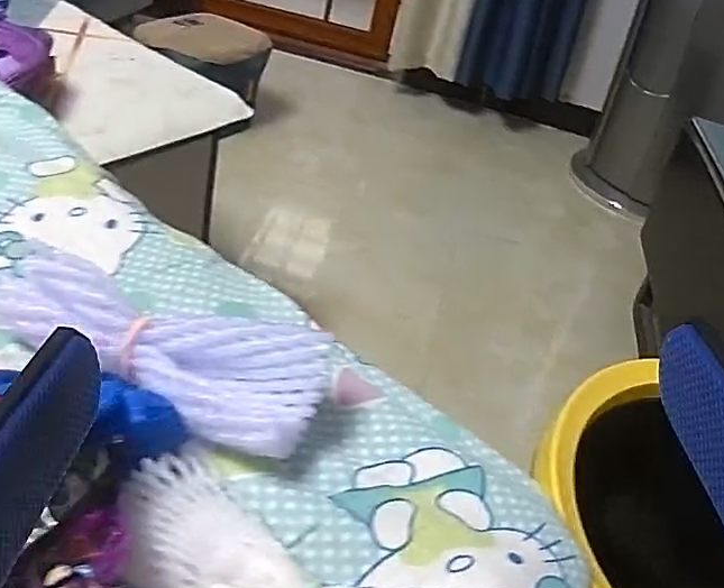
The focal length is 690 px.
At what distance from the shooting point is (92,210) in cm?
38.5

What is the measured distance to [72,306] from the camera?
284 mm

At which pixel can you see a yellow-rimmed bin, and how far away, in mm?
[569,451], 371 mm

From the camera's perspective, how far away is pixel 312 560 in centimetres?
25.2

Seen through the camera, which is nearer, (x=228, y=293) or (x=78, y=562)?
(x=78, y=562)

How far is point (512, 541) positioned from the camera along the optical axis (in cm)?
27.3

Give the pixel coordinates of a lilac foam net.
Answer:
(193, 345)

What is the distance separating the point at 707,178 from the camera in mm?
1060

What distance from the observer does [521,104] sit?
2.190 metres

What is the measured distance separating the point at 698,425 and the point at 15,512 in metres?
0.098

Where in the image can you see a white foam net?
(328,569)

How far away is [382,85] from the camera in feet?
7.082

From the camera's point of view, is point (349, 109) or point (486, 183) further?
point (349, 109)

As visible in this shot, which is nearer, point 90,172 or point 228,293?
point 228,293

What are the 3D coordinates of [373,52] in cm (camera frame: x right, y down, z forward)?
(3.8, -82.9, 227.7)

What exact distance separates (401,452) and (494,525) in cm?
5.3

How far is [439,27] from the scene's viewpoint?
6.471 feet

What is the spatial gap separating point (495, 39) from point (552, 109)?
34.2 centimetres

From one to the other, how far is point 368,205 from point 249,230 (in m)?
0.306

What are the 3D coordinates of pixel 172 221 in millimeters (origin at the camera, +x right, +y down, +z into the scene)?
(-265, -96, 940)
